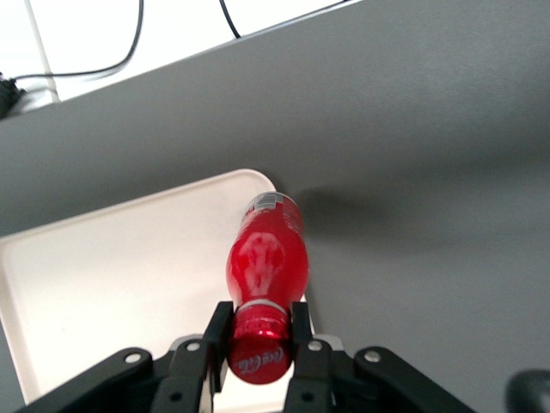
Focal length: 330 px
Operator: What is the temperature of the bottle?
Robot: The photo cannot show that.
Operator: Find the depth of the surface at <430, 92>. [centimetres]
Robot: It's 32.8 centimeters away.
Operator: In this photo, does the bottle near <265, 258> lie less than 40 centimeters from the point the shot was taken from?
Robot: Yep
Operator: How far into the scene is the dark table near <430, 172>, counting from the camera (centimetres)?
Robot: It's about 33.3 centimeters away.
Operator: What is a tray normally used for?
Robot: A tray is normally used for holding or carrying items.
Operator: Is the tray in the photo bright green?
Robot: No, it is off-white.
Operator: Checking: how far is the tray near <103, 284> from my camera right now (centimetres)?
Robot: 39.2 centimeters.
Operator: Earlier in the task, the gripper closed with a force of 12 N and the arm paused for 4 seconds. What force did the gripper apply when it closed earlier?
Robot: The gripper applied a force of 12 N.
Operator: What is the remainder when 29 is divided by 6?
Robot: The remainder is 5.
